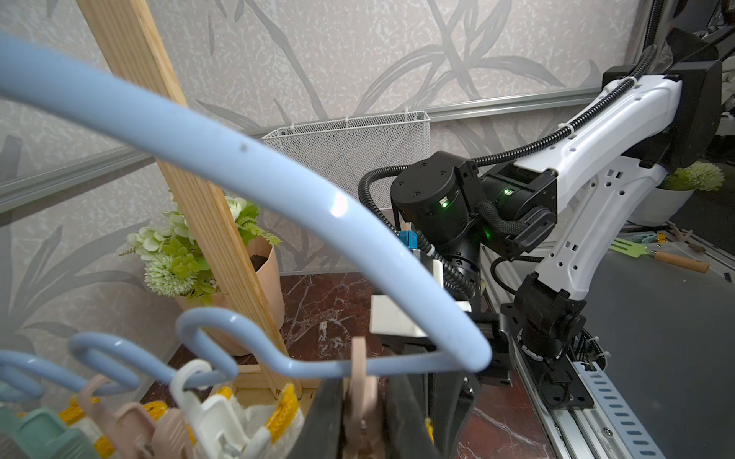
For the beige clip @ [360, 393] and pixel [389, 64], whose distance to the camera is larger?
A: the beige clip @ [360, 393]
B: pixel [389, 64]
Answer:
B
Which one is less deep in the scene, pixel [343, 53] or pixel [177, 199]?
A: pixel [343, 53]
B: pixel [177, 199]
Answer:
B
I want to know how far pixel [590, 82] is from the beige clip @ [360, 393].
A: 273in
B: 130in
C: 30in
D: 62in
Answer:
C
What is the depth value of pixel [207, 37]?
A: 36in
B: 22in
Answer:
B
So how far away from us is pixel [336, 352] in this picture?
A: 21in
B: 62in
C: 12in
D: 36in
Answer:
A
